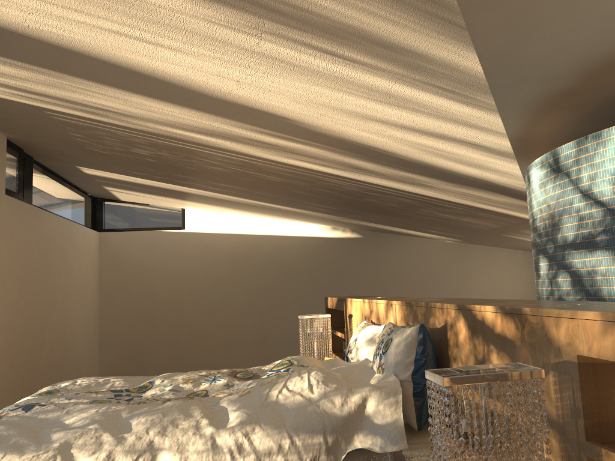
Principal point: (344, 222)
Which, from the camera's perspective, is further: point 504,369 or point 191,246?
point 191,246

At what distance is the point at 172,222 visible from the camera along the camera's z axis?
24.4 feet

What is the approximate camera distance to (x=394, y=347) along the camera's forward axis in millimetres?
2221

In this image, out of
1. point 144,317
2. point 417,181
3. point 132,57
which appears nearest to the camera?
point 132,57

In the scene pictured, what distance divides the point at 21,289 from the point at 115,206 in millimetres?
2776

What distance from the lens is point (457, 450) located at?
3.72 ft

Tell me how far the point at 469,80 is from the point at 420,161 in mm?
1442

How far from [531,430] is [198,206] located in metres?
6.44

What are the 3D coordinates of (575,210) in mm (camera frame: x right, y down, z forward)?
(1149, -58, 2646)

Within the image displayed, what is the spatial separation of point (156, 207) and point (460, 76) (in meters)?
5.88

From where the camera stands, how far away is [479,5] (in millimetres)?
1925

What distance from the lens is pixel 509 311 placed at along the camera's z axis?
1.67 meters

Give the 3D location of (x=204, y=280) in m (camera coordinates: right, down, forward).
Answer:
(-1.93, 0.79, 7.32)

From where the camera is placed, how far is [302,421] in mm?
1945

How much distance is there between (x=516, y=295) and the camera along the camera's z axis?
8.09m

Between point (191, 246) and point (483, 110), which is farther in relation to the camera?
point (191, 246)

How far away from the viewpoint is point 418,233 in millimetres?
7507

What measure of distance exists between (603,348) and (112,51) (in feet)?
8.15

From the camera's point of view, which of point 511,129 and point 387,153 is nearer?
point 511,129

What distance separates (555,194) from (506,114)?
1.66 ft

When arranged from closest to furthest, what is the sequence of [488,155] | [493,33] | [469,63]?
[493,33], [469,63], [488,155]

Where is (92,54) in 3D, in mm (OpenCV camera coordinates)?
(-1265, -841, 2661)

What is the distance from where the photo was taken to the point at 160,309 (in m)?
7.17
